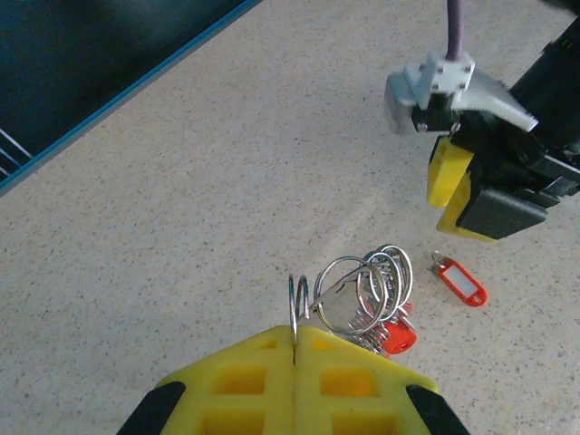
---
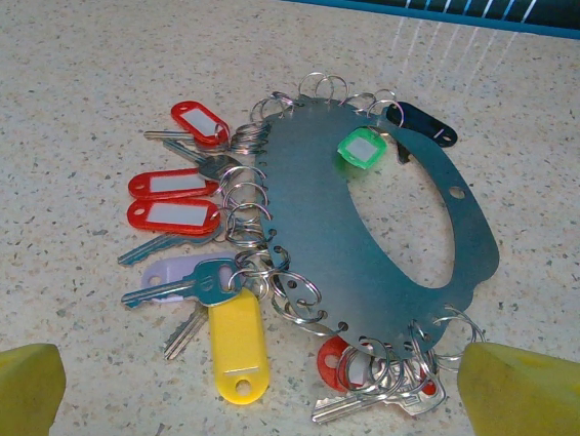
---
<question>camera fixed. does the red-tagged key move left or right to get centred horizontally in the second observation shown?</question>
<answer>right</answer>
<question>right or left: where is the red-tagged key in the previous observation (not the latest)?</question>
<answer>right</answer>
